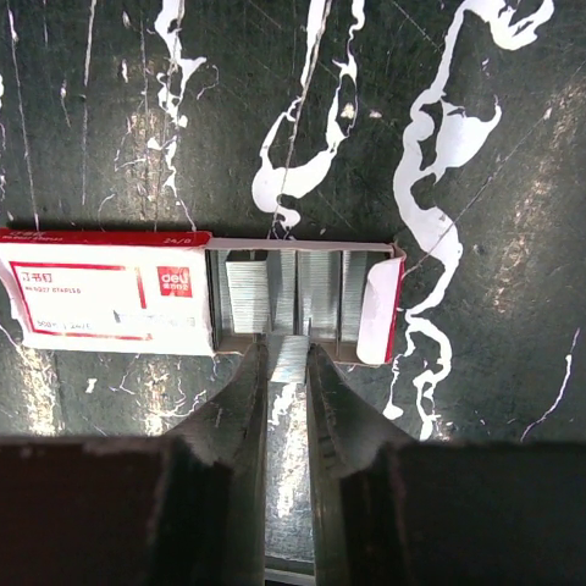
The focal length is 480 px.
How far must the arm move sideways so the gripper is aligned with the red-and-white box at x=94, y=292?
From here, 6.1 centimeters left.
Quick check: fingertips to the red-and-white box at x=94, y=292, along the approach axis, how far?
1.5 centimeters ahead.
